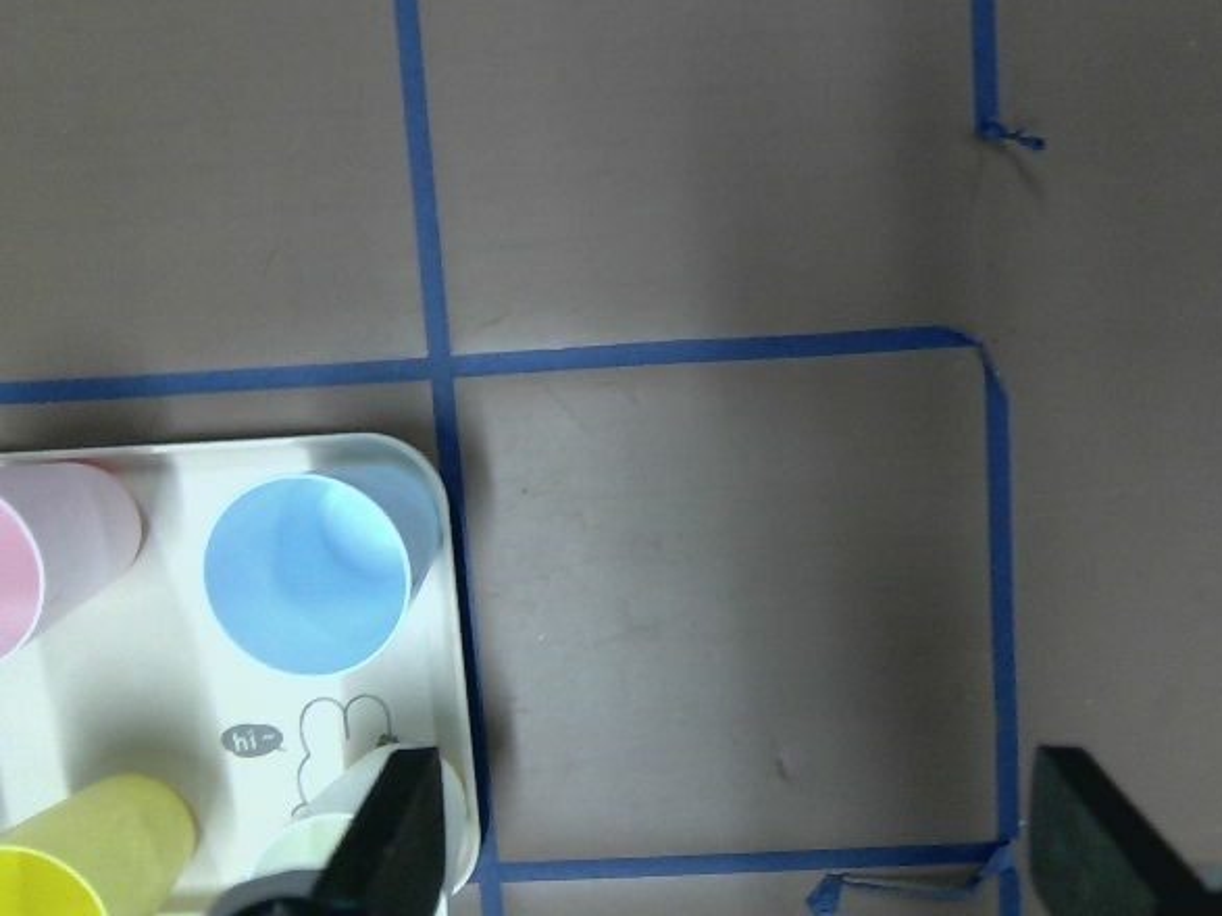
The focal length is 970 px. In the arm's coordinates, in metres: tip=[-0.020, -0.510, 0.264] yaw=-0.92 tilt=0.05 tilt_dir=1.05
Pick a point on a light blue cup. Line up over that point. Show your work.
Light blue cup: at (313, 573)
Going straight down, the gripper lands at: (716, 510)
Offset right in the image ≈ -0.171 m
Offset up in the image ≈ -0.020 m
Image right, in the arm's axes = (cos(yaw), sin(yaw)) = (cos(-0.92), sin(-0.92)) = (0.606, -0.796)
Image up, in the arm's axes = (-sin(yaw), cos(yaw)) = (0.796, 0.606)
Move = offset right × image right + offset up × image up = -0.171 × (0.606, -0.796) + (-0.020) × (0.796, 0.606) = (-0.120, 0.124) m
Goal = tip + move = (-0.020, -0.510) + (-0.120, 0.124) = (-0.140, -0.386) m
Length of the move = √((-0.120)² + 0.124²) = 0.173 m
Lined up before moving (within 0.02 m)? 0.173 ≥ 0.02, so no
